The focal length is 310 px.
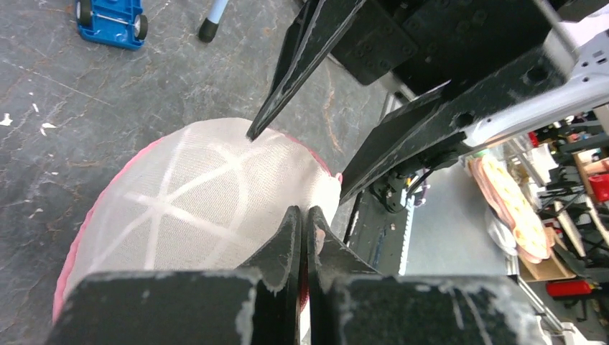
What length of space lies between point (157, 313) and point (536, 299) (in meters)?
0.99

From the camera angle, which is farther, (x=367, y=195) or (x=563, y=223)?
(x=563, y=223)

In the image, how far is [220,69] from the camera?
1.315 feet

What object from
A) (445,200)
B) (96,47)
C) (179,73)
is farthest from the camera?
(445,200)

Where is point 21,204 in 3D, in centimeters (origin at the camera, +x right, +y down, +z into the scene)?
(-21.4, 2.3, 22.8)

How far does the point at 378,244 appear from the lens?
1.576ft

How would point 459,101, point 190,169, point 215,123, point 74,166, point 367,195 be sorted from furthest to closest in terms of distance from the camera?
point 367,195 > point 74,166 > point 215,123 > point 190,169 > point 459,101

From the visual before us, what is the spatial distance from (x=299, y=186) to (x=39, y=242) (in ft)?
0.69

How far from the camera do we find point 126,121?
0.30 m

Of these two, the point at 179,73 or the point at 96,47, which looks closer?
the point at 96,47

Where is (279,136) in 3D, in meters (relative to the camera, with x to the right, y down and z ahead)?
(-0.018, -0.022, 0.185)

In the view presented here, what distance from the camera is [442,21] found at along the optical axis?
5.66 inches

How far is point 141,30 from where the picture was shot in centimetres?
31.8

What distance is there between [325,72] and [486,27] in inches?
17.36

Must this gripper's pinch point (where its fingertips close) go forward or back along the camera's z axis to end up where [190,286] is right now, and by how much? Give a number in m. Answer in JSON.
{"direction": "back", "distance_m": 0.116}

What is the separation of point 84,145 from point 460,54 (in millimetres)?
297

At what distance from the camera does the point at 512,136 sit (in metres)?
0.45

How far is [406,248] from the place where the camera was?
52.3cm

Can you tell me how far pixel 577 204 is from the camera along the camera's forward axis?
2.69m

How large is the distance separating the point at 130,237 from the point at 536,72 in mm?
200

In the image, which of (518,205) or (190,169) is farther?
(518,205)

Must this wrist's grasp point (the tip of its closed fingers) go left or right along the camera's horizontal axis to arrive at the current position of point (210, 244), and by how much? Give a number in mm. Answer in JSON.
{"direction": "left", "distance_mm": 43}

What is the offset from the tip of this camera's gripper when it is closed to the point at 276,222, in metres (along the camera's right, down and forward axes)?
(-0.014, 0.005, 0.002)

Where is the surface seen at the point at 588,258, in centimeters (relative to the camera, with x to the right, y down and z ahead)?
(258.7, 78.7, 285.2)

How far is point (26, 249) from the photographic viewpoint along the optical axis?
222mm

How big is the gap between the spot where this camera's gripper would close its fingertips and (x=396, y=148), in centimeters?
5.6

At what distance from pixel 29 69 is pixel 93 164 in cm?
9.5
